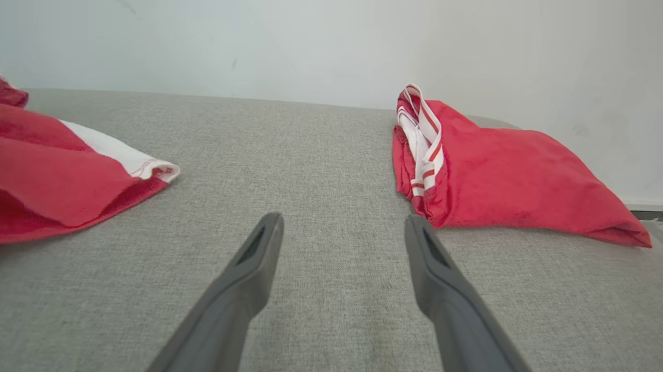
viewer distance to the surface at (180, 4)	50.7cm.
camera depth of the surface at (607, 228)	23.0cm.
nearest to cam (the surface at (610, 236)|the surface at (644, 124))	The surface at (610, 236).
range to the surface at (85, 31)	52.1cm.
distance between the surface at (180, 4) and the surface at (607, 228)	62.0cm.
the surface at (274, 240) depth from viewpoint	9.9cm.
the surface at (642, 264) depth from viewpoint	21.9cm.
